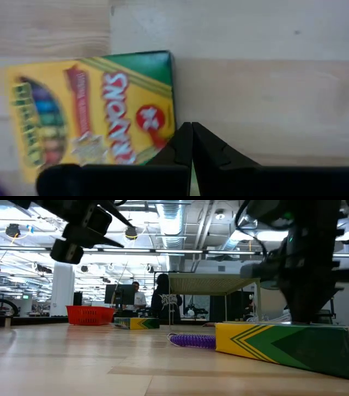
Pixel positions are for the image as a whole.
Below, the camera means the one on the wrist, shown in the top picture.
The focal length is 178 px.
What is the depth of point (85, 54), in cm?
12.1
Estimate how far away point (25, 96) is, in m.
0.10
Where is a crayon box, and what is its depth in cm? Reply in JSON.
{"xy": [93, 109], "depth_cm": 9.6}
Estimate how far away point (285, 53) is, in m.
0.12
